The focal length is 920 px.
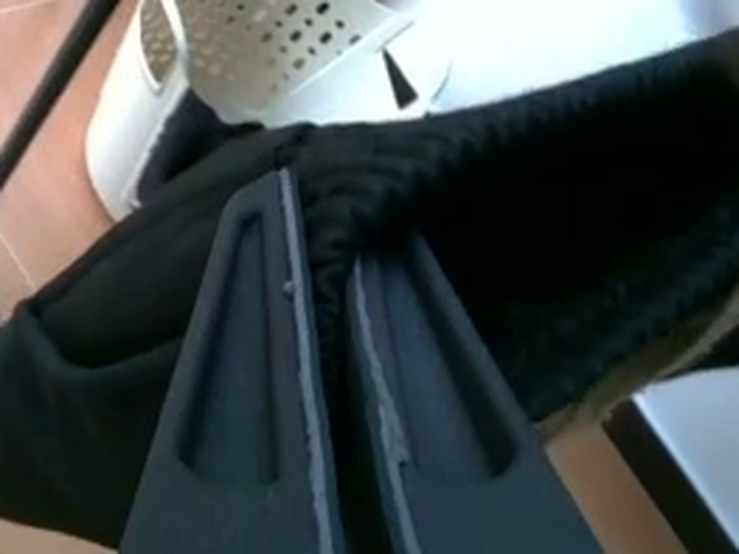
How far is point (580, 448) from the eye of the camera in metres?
1.72

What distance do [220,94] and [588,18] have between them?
1.957ft

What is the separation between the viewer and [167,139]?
40.89 inches

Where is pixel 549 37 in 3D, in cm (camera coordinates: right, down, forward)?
(29.0, -39.6, 154.9)

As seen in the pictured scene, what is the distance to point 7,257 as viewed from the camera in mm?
1152

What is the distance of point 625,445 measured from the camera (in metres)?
1.77

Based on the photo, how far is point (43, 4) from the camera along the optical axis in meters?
1.37

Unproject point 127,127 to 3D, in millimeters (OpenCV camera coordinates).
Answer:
(-310, -191, 1138)

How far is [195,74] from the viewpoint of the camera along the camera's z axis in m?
1.40

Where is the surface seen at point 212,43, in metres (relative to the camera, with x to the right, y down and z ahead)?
(-0.242, -0.358, 1.373)

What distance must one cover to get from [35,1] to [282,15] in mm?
394

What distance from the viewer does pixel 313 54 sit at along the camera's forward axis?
137.9 centimetres

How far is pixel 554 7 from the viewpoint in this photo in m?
1.52

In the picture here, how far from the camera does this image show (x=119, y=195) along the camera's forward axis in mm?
1207
